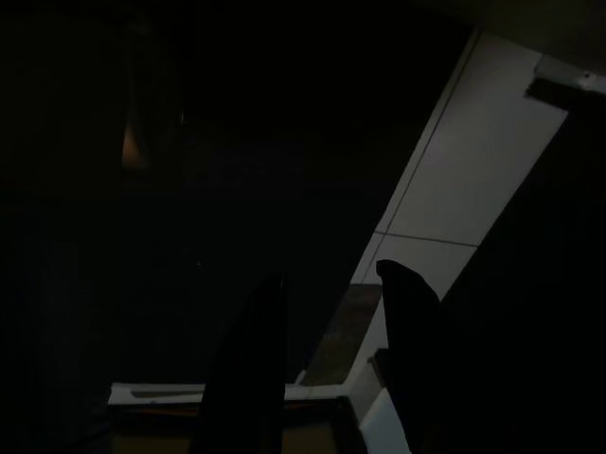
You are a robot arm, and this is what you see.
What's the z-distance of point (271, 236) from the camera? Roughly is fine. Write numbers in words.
sixty-six centimetres
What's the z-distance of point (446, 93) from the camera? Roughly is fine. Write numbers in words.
fifty-eight centimetres
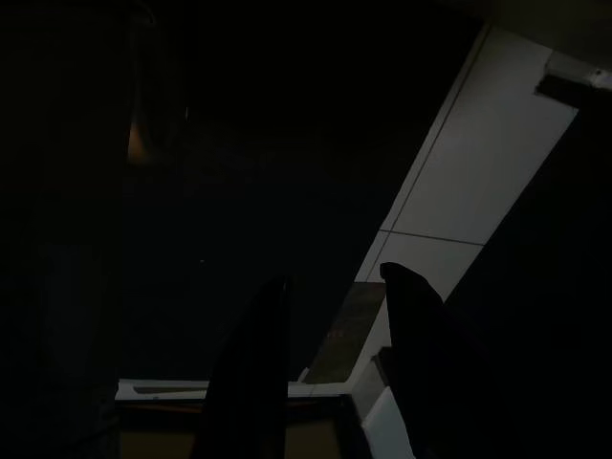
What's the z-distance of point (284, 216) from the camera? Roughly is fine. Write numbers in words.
sixty-four centimetres
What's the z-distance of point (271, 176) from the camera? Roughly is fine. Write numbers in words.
sixty centimetres
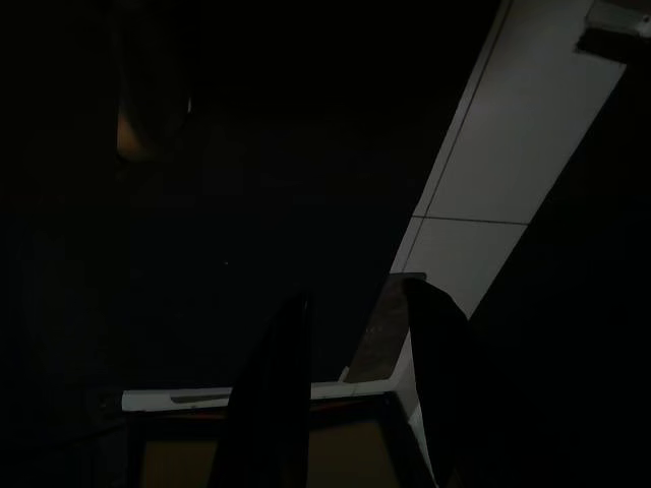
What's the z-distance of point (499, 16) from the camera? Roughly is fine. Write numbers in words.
fifty-four centimetres
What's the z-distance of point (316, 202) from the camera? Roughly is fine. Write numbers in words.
sixty-three centimetres
